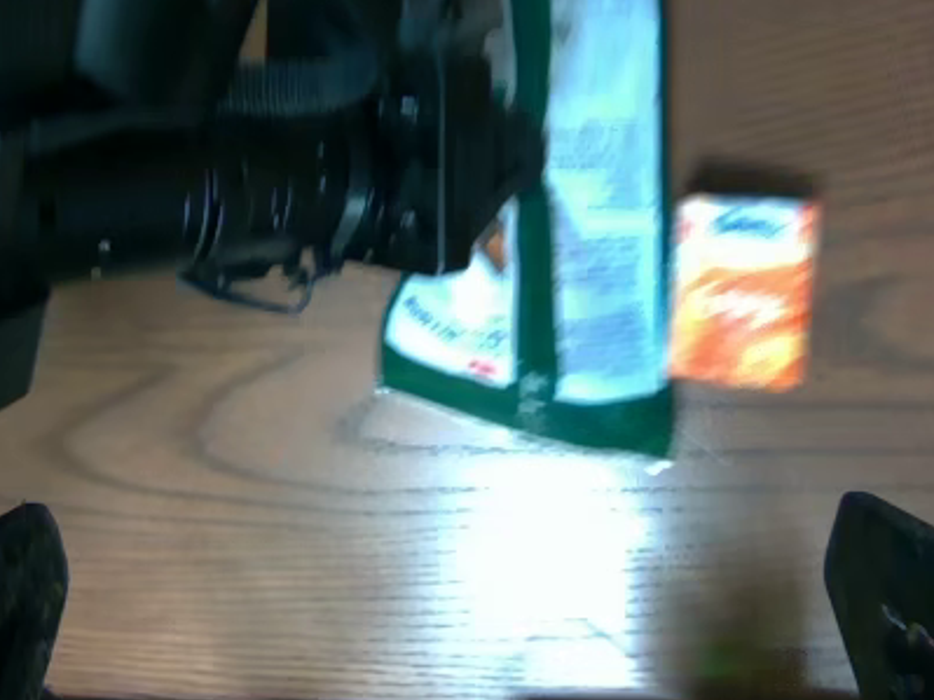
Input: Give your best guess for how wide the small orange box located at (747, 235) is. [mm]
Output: Approx. 52 millimetres
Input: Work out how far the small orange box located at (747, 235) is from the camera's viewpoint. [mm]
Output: Approx. 298 millimetres
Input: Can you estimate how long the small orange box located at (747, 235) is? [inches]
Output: Approx. 3.0 inches
